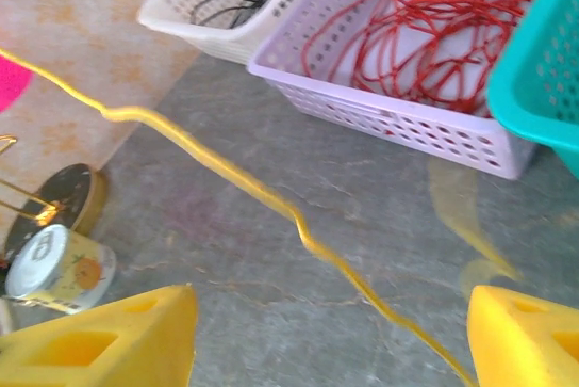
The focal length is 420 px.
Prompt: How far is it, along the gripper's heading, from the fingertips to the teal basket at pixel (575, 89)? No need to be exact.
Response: 19 cm.

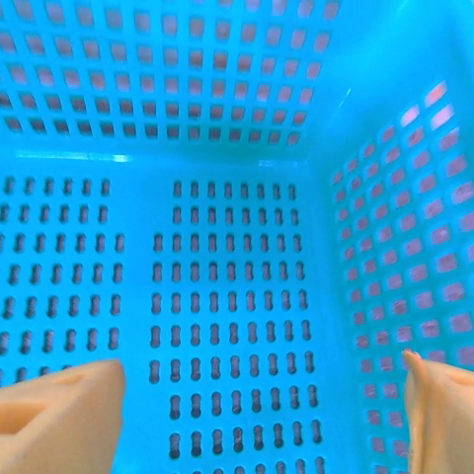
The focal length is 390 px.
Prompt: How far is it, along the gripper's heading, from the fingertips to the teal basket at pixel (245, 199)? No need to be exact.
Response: 13 cm.

